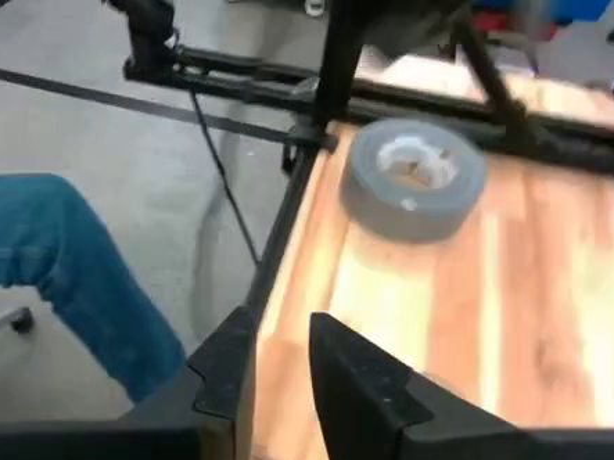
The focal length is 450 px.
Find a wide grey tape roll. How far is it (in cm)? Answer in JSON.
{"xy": [420, 153], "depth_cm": 47.5}
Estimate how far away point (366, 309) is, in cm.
40.0
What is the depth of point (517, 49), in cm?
181.7
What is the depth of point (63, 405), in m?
1.090
